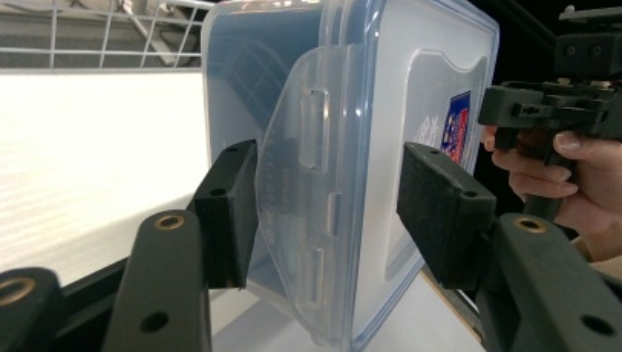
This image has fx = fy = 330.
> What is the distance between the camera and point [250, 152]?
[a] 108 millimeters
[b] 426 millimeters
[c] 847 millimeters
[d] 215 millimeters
a
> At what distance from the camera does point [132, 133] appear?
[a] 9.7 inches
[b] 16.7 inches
b
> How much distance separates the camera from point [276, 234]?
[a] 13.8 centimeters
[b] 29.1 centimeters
a
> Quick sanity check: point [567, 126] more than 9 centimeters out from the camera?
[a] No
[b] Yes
b
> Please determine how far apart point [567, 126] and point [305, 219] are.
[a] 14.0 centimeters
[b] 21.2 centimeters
b
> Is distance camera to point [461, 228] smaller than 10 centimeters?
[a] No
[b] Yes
b
